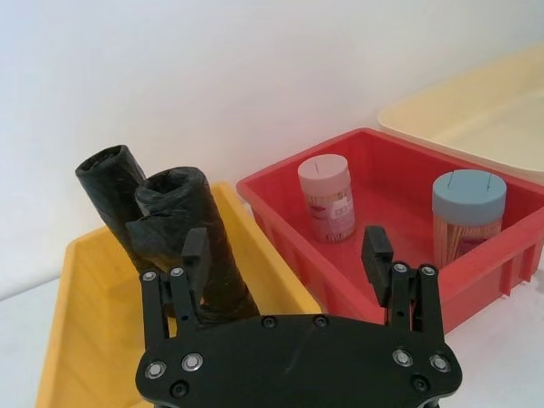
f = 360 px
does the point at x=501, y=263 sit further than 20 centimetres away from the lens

Yes

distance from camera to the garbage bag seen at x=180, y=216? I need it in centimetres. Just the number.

20.2

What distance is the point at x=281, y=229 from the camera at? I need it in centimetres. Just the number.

32.6

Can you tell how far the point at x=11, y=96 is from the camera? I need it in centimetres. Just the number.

34.9

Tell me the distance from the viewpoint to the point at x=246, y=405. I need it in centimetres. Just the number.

8.9

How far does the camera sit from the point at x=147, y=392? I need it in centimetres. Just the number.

9.4

